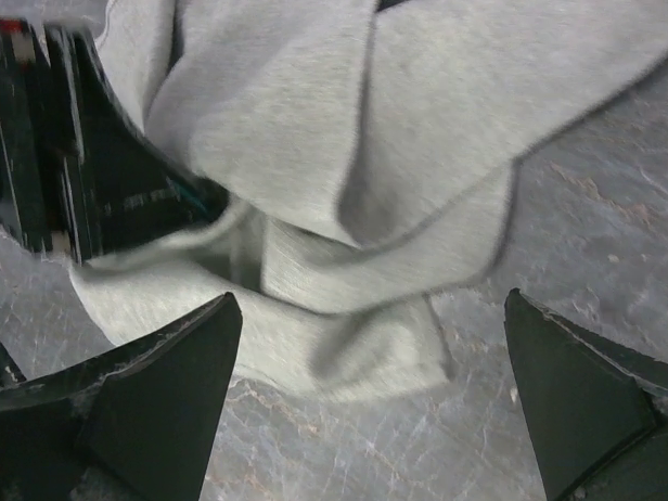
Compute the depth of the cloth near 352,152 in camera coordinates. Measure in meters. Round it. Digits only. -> 0.23
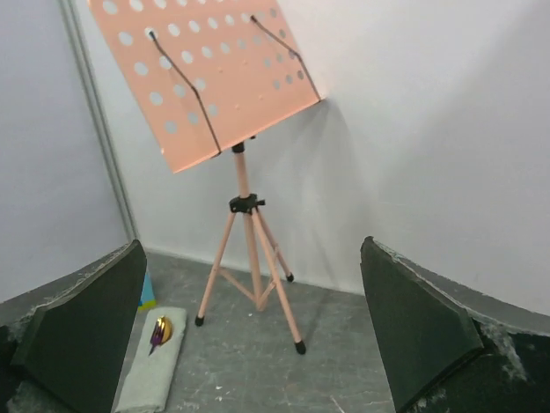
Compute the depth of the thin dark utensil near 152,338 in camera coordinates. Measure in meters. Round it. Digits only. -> 0.82
